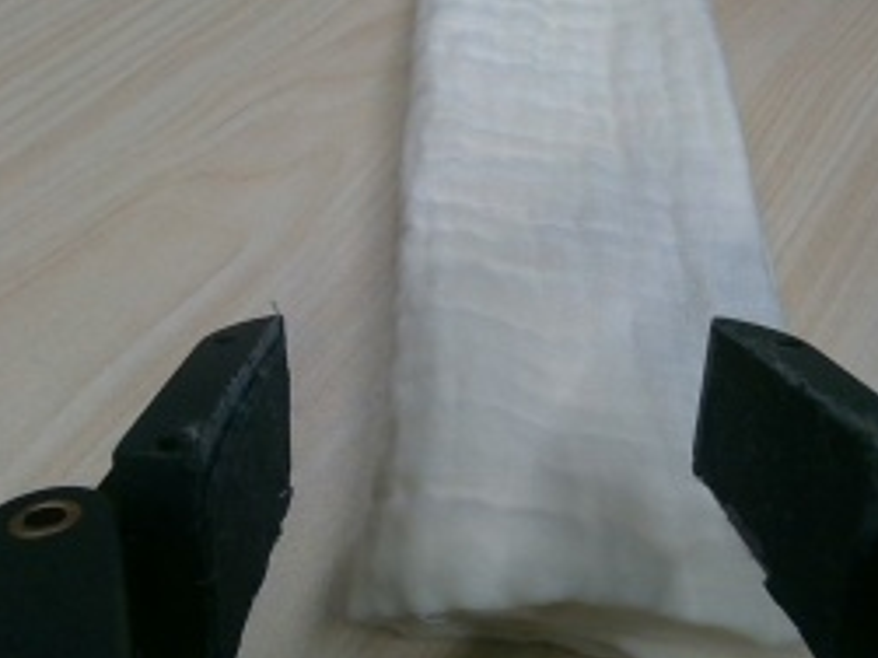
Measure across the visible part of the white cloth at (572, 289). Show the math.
Physical size ≈ 7.8 cm
Edge pixels: (403, 273), (779, 310)
Apparent size = √((779 - 403)² + (310 - 273)²) = 378 px
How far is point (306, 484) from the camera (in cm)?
13.7
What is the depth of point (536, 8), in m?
0.205
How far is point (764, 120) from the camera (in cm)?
18.4
